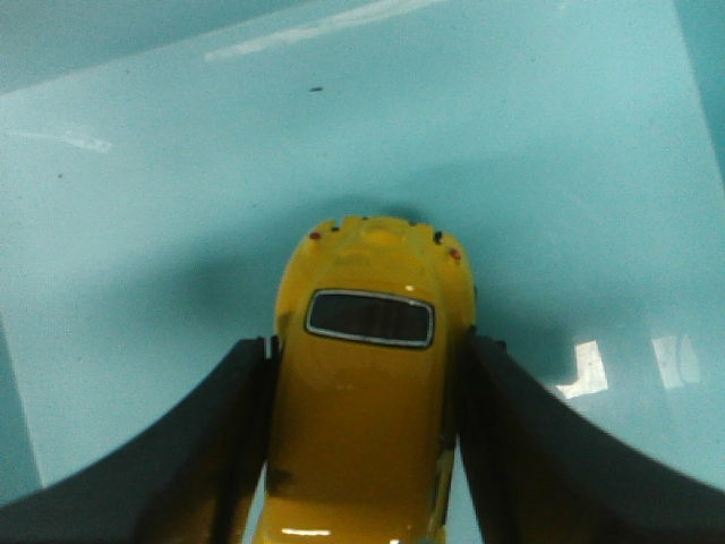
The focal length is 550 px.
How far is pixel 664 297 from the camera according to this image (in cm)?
16.1

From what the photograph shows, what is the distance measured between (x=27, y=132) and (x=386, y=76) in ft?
0.380

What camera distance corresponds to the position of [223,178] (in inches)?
6.82

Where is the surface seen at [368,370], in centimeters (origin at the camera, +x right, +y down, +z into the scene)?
(0.1, 2.4, 10.7)

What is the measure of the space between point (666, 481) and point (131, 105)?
170 mm

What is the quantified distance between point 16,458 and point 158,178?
0.309ft

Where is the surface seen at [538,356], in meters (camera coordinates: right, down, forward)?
(0.051, 0.032, 0.164)

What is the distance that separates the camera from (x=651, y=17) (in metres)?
0.161

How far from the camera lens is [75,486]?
65 mm

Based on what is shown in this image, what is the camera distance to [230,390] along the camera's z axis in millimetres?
95

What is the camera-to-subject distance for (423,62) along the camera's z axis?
168 millimetres

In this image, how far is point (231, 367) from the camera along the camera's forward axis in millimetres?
104

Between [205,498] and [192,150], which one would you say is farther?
[192,150]

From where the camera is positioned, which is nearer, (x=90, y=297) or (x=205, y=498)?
(x=205, y=498)

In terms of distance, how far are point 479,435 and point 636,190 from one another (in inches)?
3.78

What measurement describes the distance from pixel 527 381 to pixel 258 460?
0.053 meters

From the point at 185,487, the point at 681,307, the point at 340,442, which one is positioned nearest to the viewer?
the point at 185,487

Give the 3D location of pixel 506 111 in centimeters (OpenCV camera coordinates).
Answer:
(4.3, -4.0, 16.5)

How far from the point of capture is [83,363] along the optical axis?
177mm

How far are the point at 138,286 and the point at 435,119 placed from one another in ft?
0.346

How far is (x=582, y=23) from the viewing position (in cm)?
16.3

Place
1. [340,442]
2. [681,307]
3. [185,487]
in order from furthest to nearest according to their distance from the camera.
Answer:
[681,307]
[340,442]
[185,487]

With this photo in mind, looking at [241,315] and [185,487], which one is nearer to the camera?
[185,487]
